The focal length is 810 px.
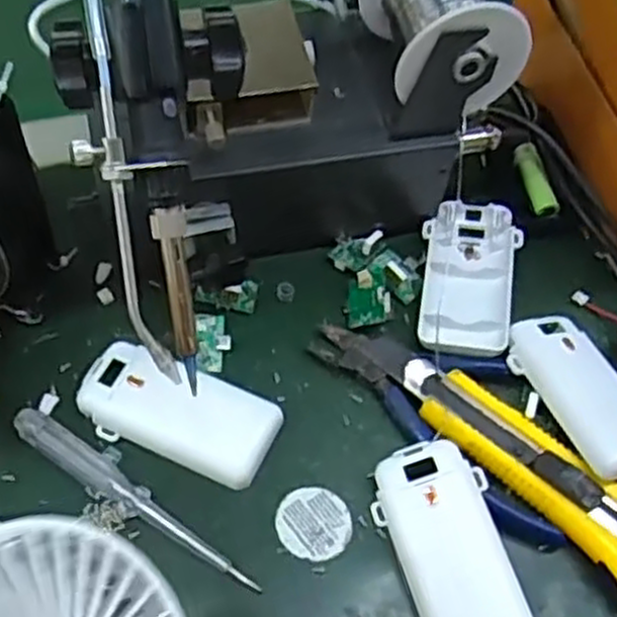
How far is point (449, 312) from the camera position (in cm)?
41.9

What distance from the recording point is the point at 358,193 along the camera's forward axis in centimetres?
44.9

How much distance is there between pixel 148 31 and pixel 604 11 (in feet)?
0.89

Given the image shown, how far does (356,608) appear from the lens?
34.6cm

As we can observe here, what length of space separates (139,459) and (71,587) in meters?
0.16

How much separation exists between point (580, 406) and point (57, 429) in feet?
0.80

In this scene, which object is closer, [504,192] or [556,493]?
[556,493]

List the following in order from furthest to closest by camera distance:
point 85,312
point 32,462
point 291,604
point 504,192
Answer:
point 504,192 > point 85,312 > point 32,462 > point 291,604

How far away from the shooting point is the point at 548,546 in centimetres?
36.6

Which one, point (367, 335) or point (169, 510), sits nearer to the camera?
point (169, 510)

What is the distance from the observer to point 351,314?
0.42 meters

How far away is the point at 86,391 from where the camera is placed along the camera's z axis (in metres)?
0.38

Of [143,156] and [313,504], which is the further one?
[313,504]

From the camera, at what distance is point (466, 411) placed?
1.261 feet

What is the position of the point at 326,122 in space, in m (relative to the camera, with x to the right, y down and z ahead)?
(0.009, -0.092, 0.405)

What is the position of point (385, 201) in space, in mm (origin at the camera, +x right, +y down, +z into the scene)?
(43, -59, 452)

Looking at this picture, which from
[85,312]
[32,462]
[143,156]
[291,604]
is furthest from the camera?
[85,312]

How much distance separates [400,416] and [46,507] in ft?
0.55

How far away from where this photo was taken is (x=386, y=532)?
364 mm

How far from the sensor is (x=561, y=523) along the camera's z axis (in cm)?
36.3

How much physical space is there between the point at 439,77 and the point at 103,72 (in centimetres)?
17.0

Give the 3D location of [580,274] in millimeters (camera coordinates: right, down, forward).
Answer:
(152, -19, 455)

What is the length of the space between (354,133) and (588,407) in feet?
0.57
